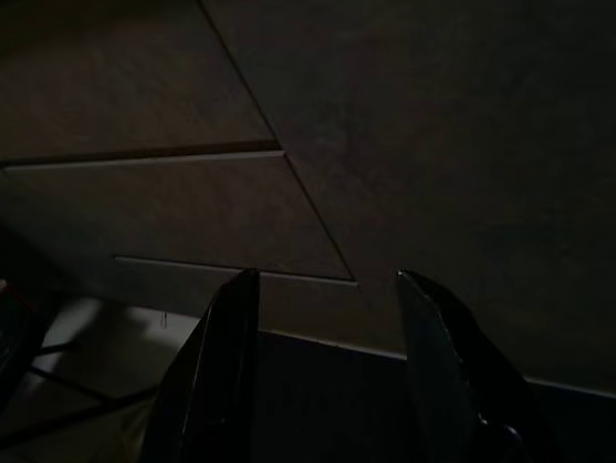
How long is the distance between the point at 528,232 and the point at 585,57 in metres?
0.181

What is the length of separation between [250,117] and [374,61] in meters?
0.128

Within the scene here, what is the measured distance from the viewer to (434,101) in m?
0.316

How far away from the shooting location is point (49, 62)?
405mm

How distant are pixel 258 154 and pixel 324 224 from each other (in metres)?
0.119

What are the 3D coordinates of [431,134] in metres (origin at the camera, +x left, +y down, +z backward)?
(-0.094, -0.074, -0.342)

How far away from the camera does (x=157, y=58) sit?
14.10 inches

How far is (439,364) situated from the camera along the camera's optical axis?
84mm

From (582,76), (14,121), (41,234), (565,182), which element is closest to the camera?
(582,76)

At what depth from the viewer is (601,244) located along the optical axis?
0.391m

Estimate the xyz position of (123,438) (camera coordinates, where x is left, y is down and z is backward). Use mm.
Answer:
(375, 418, -907)

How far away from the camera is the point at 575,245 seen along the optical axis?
0.402 meters

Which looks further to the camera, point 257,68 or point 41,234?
point 41,234

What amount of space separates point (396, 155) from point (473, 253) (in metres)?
0.151

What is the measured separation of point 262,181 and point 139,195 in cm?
20.6

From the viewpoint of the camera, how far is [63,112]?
1.537ft

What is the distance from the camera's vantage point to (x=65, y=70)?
40.8 centimetres

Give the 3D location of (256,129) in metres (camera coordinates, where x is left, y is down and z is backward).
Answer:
(0.047, -0.092, -0.397)

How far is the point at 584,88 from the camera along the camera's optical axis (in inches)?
10.92

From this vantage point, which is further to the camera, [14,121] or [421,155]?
[14,121]

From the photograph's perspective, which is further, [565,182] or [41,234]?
[41,234]

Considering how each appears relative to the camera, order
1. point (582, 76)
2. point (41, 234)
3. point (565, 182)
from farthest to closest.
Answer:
point (41, 234) → point (565, 182) → point (582, 76)

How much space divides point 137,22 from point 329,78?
0.154 metres
